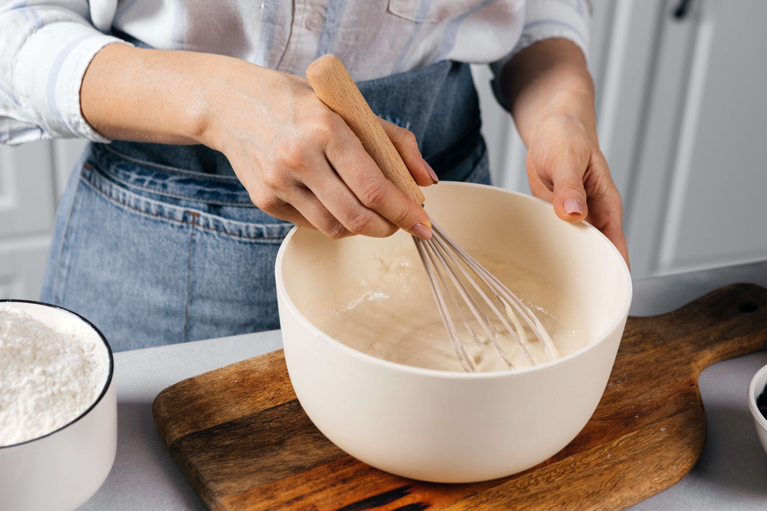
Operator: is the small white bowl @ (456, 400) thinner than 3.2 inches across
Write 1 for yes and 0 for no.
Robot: 0
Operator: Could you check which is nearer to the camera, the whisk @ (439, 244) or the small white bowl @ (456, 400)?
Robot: The small white bowl
